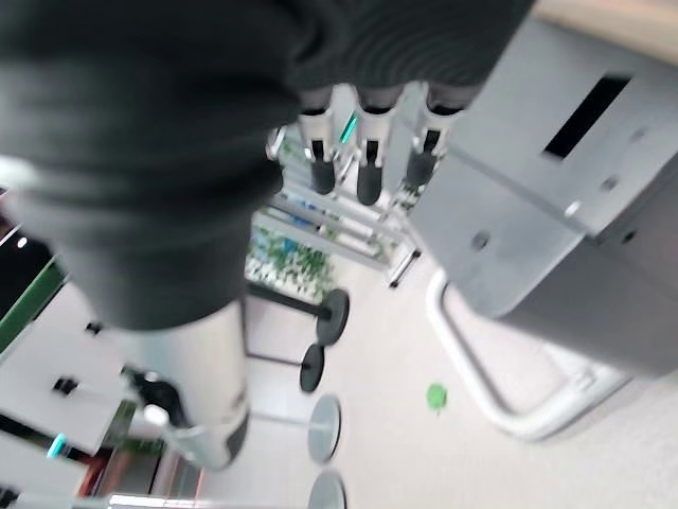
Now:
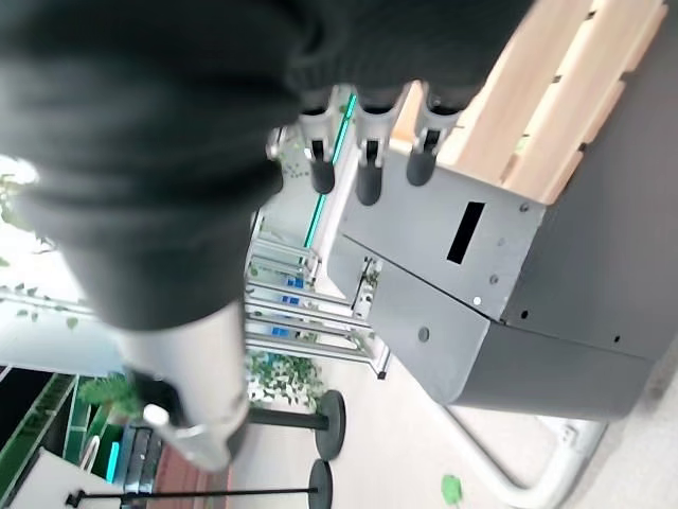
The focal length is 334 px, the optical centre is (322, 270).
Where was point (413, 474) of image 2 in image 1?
[402, 375]
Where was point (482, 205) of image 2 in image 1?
[624, 82]
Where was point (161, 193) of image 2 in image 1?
on the gripper
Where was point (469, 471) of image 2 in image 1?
[459, 386]
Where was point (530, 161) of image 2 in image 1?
out of view
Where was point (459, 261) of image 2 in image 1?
[563, 154]
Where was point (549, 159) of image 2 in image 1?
out of view
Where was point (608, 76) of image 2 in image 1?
out of view
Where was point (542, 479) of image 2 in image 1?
[536, 411]
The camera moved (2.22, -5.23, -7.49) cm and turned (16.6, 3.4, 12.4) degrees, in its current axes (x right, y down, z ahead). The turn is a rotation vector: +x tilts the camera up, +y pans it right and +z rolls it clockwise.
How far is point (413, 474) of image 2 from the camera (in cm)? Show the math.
Match in image 1: (402, 375)
Lens distortion: small
Corrected for the turn = (402, 375) rotated by (-16.6, -3.4, -12.4) degrees = (425, 471)
Shift in x = 425 - 413 = 12 px
Pixels from centre = 425 - 322 = 103 px
Depth = (focal length * move right - pixels from centre * move ahead) / shift = (334 * 2.22 - 103 * (-7.49)) / 12 = (741.48 - (-771.47)) / 12 = 1512.95 / 12 = 126.1 cm
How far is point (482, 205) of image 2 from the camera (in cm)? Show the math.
Match in image 1: (624, 82)
Lens distortion: small
Corrected for the turn = (624, 82) rotated by (-16.6, -3.4, -12.4) degrees = (527, 152)
Shift in y = 152 - 205 = -53 px
Pixels from centre = 152 - 270 = -118 px
Depth = (focal length * move down - pixels from centre * move ahead) / shift = (334 * (-5.23) - (-118) * (-7.49)) / (-53) = (-1746.82 - 883.82) / (-53) = -2630.64 / (-53) = 49.6 cm
